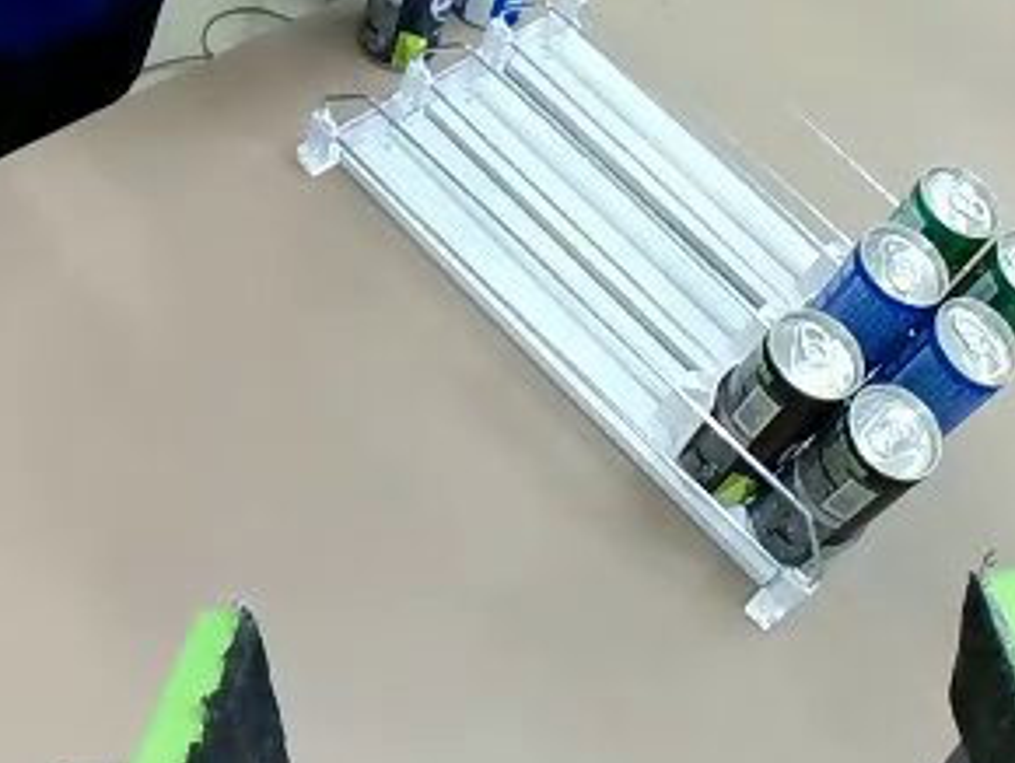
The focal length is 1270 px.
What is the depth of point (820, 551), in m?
0.638
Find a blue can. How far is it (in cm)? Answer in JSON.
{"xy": [890, 281], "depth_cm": 62.2}
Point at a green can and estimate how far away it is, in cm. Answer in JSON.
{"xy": [953, 204], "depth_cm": 66.8}
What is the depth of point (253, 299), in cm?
67.3
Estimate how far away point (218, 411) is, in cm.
62.9
